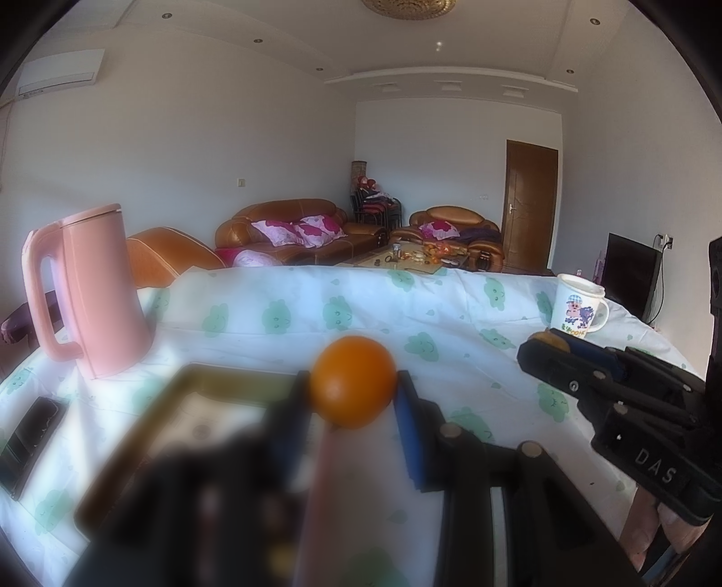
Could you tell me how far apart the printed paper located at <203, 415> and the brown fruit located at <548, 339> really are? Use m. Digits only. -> 0.284
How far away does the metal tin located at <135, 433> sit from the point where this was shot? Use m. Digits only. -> 0.147
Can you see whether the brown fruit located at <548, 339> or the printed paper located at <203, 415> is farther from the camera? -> printed paper
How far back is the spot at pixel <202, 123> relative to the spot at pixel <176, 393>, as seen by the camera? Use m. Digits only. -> 1.713
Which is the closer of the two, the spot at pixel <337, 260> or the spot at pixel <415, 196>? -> spot at pixel <337, 260>
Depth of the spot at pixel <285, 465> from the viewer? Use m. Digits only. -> 0.069
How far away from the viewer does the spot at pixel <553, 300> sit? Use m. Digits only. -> 0.452
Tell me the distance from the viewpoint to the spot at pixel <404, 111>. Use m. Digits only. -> 3.760
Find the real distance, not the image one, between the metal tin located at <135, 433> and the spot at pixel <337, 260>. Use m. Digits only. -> 2.649
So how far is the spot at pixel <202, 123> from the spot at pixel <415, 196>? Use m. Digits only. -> 3.405
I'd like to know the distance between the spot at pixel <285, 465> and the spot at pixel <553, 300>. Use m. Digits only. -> 0.573
